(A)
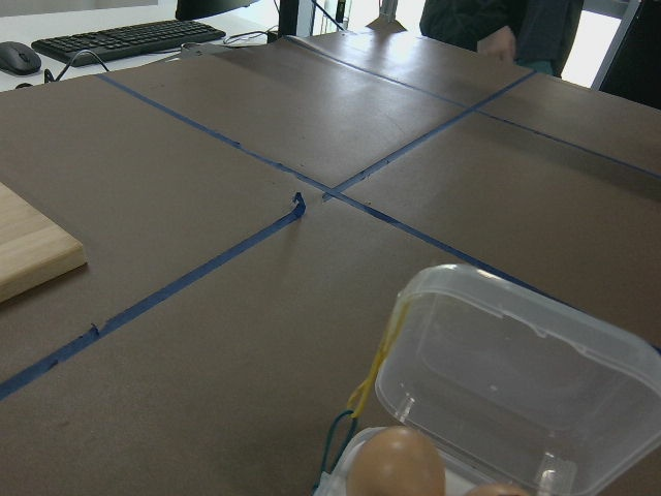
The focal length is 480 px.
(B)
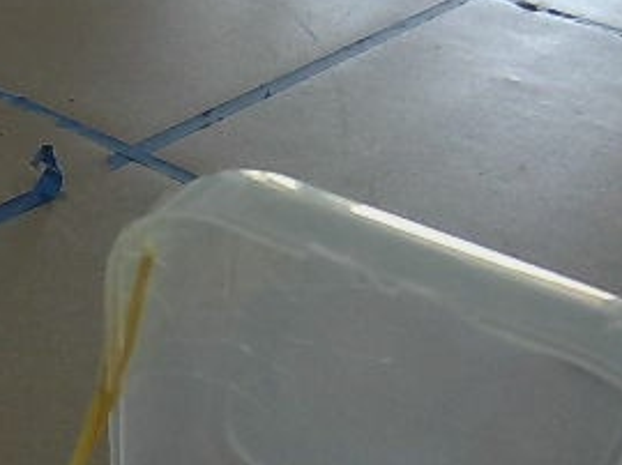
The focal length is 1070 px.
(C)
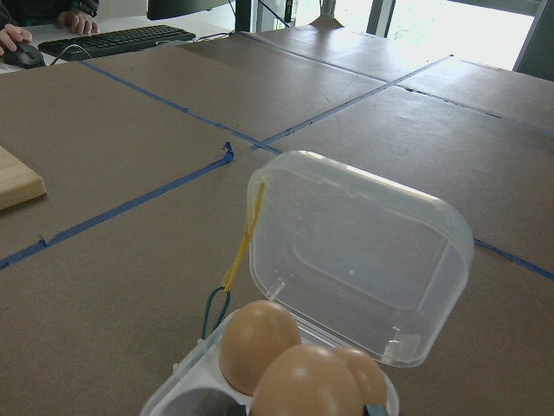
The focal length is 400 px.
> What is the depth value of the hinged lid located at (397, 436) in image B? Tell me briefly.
Roughly 0.199 metres from the viewpoint.
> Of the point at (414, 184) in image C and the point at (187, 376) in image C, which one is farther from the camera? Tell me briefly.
the point at (414, 184) in image C
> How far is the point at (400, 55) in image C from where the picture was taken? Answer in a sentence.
It's about 0.990 metres away.
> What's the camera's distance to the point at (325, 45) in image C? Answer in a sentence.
Its depth is about 0.990 metres.
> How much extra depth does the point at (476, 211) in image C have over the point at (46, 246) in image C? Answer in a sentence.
The point at (476, 211) in image C sits 0.114 metres further back.
